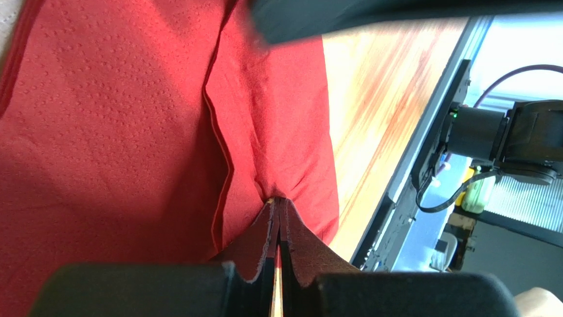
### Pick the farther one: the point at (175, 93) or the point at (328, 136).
point at (328, 136)

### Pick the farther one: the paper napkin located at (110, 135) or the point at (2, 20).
paper napkin located at (110, 135)

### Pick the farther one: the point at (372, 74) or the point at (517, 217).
point at (517, 217)

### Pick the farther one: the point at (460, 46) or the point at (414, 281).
point at (460, 46)

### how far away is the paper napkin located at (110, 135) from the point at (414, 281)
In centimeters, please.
8.0

